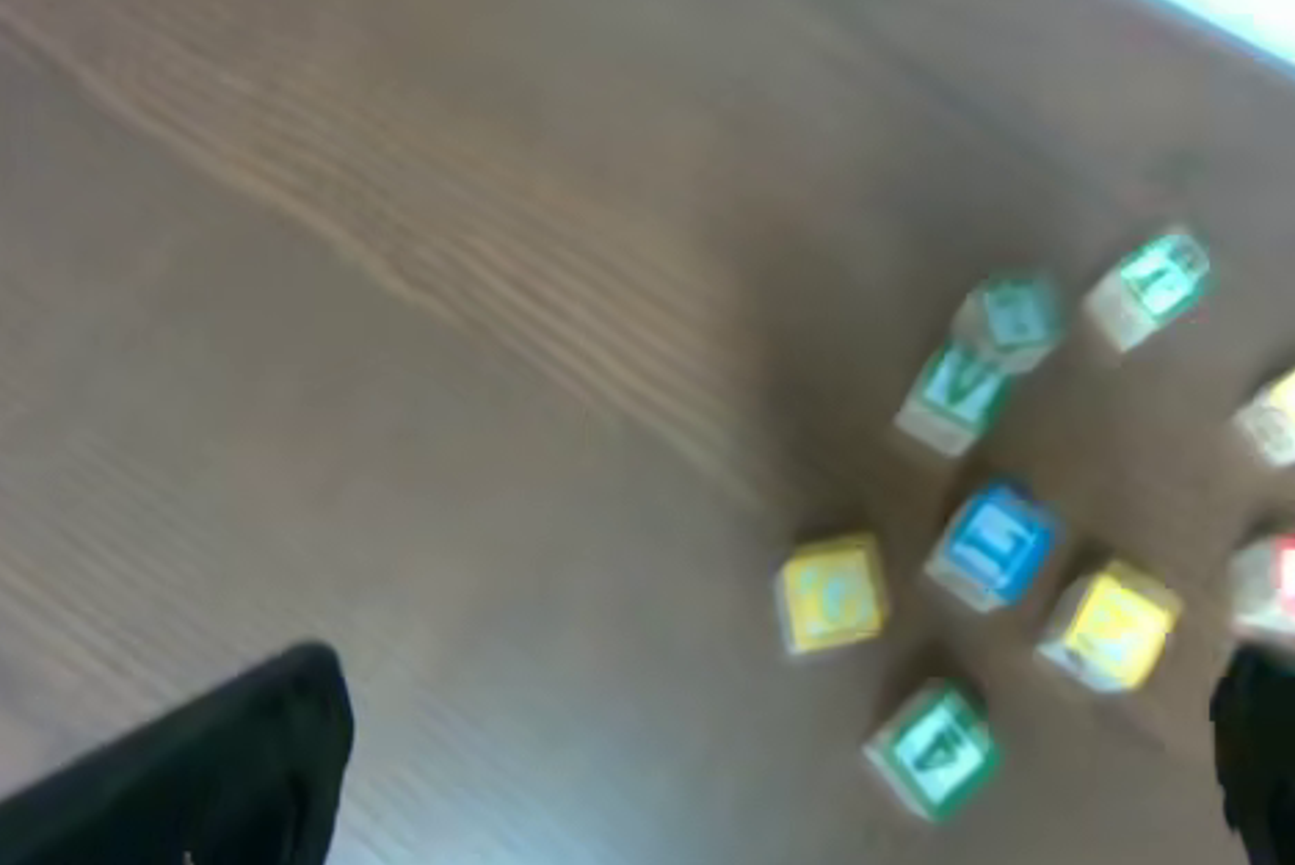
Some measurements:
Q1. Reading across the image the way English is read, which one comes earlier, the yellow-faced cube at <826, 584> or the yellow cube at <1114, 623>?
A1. the yellow-faced cube

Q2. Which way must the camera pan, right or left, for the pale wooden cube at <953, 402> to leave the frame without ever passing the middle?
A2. left

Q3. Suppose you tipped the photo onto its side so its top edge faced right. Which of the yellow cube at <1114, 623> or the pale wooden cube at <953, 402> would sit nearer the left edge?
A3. the yellow cube

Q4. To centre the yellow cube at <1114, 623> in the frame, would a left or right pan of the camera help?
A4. right

